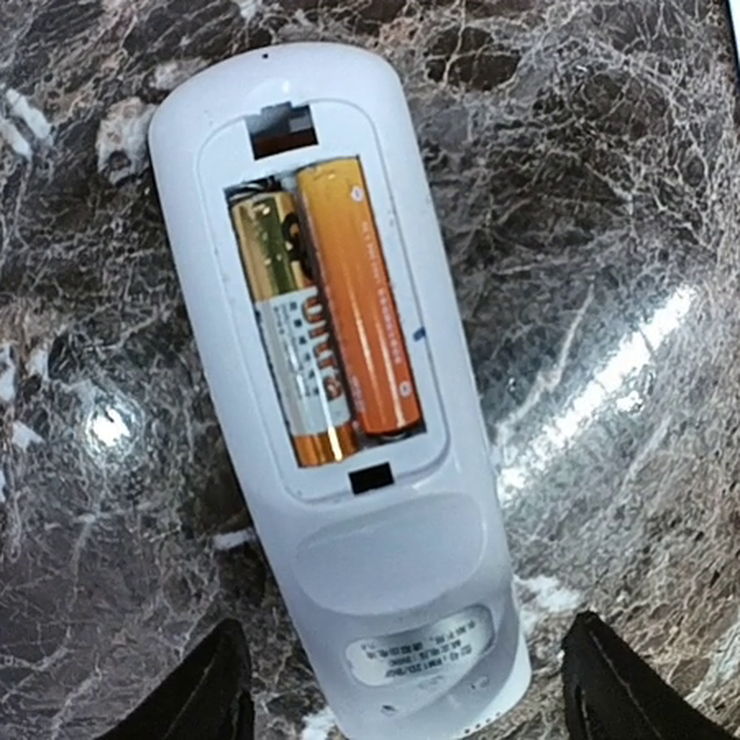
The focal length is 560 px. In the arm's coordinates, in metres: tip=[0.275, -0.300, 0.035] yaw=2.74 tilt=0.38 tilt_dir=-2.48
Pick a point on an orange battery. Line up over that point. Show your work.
Orange battery: at (335, 202)
Where the gripper would land: (409, 646)
Offset right in the picture ≈ -0.010 m
Offset up in the picture ≈ 0.076 m
Picture right, in the arm's axes = (cos(yaw), sin(yaw)) = (cos(2.74), sin(2.74)) = (-0.920, 0.391)
Picture up, in the arm's axes = (-sin(yaw), cos(yaw)) = (-0.391, -0.920)
Move = offset right * picture right + offset up * picture up = -0.010 * (-0.920, 0.391) + 0.076 * (-0.391, -0.920) = (-0.021, -0.074) m
Target = tip + move = (0.275, -0.300) + (-0.021, -0.074) = (0.254, -0.374) m
Distance to move = sqrt((-0.021)^2 + (-0.074)^2) = 0.077 m
Already lined up (within 0.02 m)? 0.077 >= 0.02, so no
